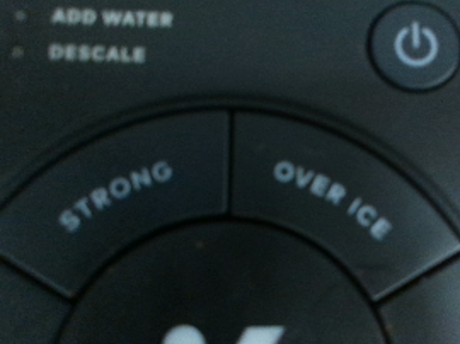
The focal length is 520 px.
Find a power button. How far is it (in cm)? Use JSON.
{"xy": [414, 48], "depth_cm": 6.8}
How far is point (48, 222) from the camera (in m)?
0.060
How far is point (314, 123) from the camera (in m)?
0.064
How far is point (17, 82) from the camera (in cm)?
6.4
